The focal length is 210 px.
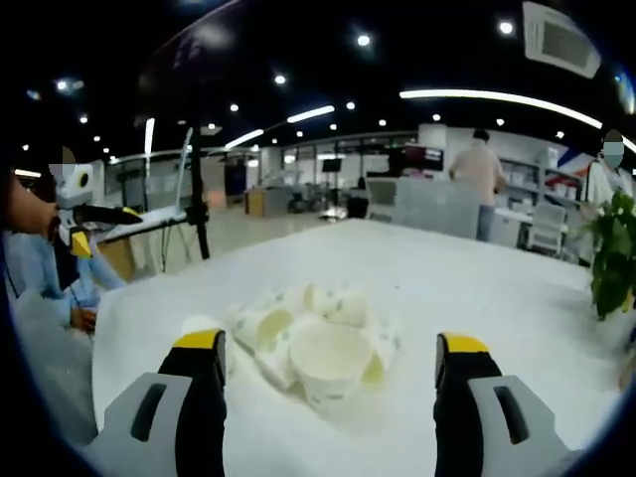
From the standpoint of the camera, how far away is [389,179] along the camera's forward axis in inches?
76.87

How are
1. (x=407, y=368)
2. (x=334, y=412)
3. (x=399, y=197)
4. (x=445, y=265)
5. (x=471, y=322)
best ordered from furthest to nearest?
1. (x=399, y=197)
2. (x=445, y=265)
3. (x=471, y=322)
4. (x=407, y=368)
5. (x=334, y=412)

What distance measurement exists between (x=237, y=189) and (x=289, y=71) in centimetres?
398.9

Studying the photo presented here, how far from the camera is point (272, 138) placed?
542.5 centimetres

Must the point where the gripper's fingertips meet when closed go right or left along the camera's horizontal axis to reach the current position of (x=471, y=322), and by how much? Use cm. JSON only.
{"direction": "right", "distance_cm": 24.5}

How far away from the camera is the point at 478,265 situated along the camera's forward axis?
528mm

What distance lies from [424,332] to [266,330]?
0.24 m

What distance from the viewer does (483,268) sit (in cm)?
50.3

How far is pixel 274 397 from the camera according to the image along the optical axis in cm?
18.4

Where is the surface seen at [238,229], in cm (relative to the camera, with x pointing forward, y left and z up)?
(424.0, 192.4, 26.8)

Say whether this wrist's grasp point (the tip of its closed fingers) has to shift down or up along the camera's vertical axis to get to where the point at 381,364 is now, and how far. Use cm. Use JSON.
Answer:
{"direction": "down", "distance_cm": 6.9}

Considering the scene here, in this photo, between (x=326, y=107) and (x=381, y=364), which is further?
(x=326, y=107)

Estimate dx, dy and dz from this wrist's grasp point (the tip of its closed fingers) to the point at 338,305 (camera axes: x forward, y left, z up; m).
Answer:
(0.172, -0.003, -0.038)

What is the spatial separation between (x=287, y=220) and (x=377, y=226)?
422.2cm

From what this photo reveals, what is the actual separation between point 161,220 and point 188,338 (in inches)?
21.12

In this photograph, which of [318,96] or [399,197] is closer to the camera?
[399,197]

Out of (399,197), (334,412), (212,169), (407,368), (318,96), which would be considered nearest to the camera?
(334,412)

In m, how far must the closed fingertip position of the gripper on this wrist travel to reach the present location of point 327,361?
0.06

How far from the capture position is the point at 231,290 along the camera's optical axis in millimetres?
414

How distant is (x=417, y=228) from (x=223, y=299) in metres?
0.93

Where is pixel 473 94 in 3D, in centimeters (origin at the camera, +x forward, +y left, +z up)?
(208.3, -225.4, 228.6)

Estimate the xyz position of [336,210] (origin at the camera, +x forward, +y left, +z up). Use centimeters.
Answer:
(545.7, -20.1, 81.7)

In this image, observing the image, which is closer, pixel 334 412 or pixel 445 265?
pixel 334 412

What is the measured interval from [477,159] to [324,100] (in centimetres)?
342.4

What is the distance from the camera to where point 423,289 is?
42.4 centimetres

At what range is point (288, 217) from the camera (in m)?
5.32

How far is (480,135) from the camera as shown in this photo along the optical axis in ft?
5.48
